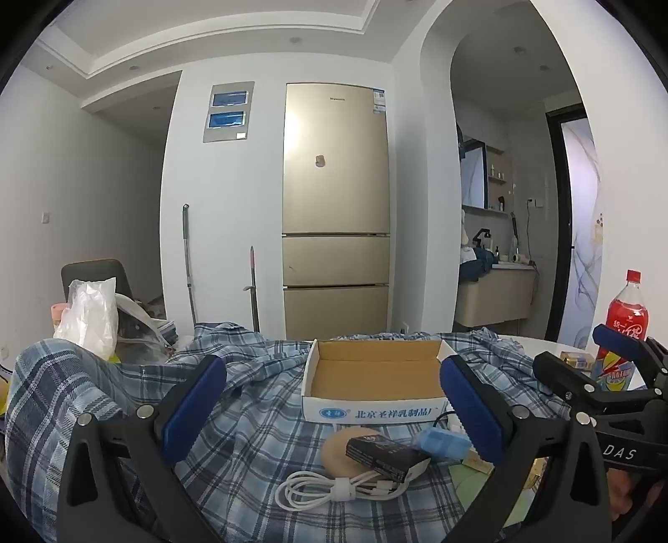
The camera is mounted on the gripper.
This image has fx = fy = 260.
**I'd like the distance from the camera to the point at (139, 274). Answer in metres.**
2.71

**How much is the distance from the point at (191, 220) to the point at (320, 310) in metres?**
1.10

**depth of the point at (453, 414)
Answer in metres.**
0.25

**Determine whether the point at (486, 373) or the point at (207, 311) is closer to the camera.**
point at (486, 373)

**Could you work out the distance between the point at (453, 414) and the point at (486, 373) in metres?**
0.17

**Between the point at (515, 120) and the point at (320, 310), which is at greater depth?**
point at (515, 120)

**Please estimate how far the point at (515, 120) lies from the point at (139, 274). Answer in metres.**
4.68

